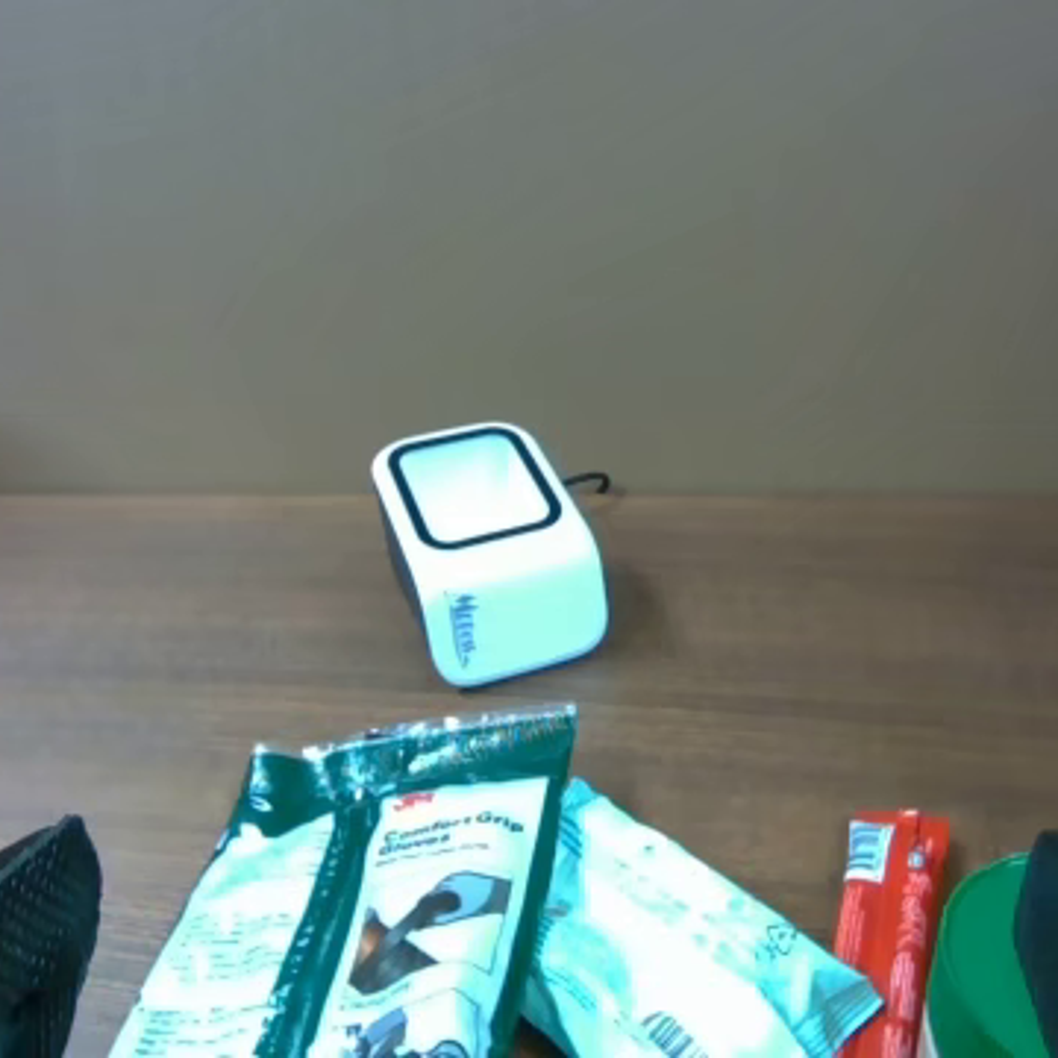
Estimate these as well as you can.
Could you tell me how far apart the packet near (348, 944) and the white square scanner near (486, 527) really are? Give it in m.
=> roughly 0.212 meters
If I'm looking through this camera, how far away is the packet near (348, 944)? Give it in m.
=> It's 0.288 meters away.
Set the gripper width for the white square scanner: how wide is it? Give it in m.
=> 0.092 meters
